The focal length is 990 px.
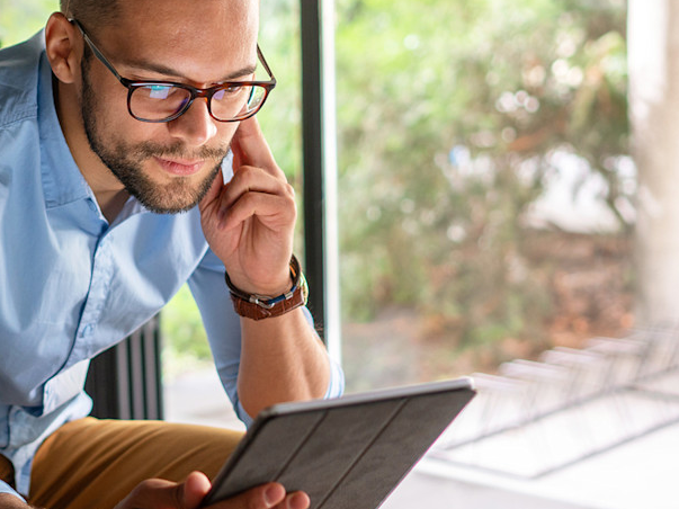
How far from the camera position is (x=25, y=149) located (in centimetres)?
130

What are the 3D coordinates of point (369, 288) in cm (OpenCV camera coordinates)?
(12, 14, 412)

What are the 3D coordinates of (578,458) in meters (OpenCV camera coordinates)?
(0.66, 0.57, 2.80)

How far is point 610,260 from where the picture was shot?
3.37 m

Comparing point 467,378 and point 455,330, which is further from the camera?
point 455,330

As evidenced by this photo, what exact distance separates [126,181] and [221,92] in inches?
7.3

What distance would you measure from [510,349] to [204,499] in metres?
2.99

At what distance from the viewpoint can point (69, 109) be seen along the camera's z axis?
137cm

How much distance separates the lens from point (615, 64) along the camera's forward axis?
11.2 ft

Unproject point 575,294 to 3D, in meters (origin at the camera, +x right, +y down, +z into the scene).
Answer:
(0.84, 0.14, 3.58)

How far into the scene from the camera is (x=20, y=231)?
52.5 inches

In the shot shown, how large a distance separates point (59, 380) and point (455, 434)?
200 cm

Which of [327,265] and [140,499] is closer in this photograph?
[140,499]

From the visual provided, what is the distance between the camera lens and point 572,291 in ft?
11.8

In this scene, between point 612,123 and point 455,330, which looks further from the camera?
point 455,330

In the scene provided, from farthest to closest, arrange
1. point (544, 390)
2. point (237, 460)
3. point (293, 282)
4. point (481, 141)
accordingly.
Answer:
point (481, 141) > point (544, 390) > point (293, 282) > point (237, 460)

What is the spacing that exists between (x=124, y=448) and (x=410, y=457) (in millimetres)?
651

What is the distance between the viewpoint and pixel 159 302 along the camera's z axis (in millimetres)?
1569

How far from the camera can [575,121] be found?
357 cm

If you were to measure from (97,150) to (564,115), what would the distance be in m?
2.65

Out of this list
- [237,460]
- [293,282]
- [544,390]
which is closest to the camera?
[237,460]

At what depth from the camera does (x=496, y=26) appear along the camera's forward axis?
4.00 meters

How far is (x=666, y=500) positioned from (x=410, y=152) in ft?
6.79
